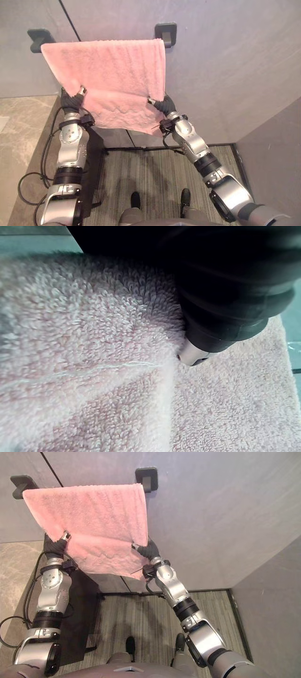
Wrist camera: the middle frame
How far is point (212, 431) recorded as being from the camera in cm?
10.3

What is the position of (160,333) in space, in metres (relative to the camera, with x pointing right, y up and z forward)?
(0.003, 0.005, 0.071)

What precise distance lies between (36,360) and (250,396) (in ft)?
0.50

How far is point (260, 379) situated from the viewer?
11.7 cm

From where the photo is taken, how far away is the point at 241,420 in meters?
0.11

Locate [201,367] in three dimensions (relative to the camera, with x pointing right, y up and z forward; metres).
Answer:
(0.034, -0.018, 0.105)

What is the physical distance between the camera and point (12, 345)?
0.08 meters

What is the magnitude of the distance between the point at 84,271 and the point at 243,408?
0.484 feet

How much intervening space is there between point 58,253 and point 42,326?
44 millimetres

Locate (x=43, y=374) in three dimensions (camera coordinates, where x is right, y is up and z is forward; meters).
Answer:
(-0.065, -0.018, 0.083)

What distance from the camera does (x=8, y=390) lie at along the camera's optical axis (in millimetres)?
79

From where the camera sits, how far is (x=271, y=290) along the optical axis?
5.1cm

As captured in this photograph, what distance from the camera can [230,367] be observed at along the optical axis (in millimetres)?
110

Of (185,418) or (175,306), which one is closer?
(175,306)

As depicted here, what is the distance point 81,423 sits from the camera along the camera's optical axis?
8.3cm

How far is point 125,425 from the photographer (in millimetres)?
79

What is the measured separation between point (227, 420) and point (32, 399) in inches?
5.15

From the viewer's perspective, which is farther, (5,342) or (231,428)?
(231,428)

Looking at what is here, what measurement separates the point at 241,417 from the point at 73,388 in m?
0.12

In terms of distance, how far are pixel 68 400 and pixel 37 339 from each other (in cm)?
3.9

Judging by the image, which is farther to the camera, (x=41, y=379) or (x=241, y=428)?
(x=241, y=428)
